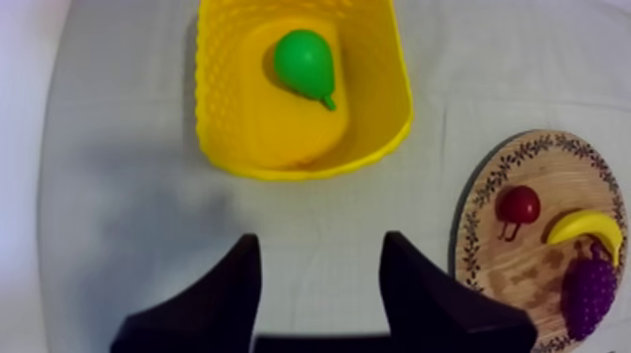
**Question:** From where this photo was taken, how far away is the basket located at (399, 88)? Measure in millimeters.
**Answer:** 328mm

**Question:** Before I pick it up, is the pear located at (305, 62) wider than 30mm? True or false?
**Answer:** True

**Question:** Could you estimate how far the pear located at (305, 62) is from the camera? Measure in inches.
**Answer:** 14.5in

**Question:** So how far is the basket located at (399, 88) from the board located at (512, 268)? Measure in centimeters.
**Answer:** 28.1cm

